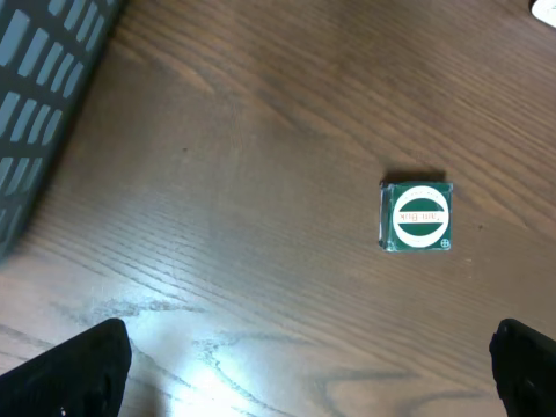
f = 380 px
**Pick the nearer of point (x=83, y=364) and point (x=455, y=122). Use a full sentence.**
Comparing point (x=83, y=364) with point (x=455, y=122), the nearer to the camera is point (x=83, y=364).

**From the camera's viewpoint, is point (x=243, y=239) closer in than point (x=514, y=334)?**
Nope

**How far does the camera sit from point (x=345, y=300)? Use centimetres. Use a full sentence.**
From the lens, point (x=345, y=300) is about 35.9 centimeters away.

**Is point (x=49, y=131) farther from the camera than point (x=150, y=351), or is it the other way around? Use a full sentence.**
Comparing point (x=49, y=131) with point (x=150, y=351), the object at greater depth is point (x=150, y=351).

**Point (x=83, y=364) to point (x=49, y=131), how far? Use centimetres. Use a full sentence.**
Point (x=83, y=364) and point (x=49, y=131) are 23.9 centimeters apart.

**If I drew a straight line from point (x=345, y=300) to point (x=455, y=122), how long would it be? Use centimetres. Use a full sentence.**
Point (x=345, y=300) and point (x=455, y=122) are 20.7 centimeters apart.

